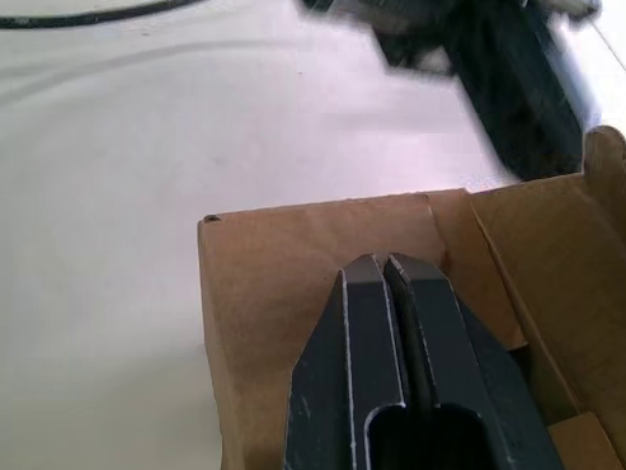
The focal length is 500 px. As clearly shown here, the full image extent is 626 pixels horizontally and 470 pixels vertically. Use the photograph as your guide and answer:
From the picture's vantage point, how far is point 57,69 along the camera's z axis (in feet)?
0.673

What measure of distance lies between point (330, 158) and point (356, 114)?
0.027 metres

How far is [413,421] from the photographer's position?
0.062m

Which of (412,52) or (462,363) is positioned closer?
(462,363)

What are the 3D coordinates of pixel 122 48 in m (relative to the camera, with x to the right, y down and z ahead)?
(-0.080, -0.078, 0.215)

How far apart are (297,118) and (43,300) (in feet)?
0.370

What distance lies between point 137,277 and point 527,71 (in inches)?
5.06

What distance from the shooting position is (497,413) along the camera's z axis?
5.9cm

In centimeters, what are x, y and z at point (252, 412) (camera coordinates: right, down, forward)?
(-1.1, 3.2, 9.0)

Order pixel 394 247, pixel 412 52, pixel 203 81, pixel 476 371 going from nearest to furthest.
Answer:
pixel 476 371, pixel 394 247, pixel 412 52, pixel 203 81

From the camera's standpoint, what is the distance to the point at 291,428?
0.058 m

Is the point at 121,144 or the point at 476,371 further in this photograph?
the point at 121,144

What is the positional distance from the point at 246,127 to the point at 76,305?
0.091 metres

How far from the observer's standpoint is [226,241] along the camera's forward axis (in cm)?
10.7

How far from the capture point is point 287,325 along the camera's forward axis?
0.101m

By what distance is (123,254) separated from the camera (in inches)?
6.26

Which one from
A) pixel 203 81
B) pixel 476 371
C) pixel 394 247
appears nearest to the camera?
pixel 476 371

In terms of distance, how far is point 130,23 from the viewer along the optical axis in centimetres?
22.3

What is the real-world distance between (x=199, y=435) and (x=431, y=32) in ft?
0.429

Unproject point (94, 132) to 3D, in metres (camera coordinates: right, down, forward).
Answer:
(-0.081, -0.038, 0.188)

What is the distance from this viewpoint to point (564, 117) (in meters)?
0.132

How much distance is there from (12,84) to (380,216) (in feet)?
0.534

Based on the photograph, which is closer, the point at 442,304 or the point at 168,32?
the point at 442,304
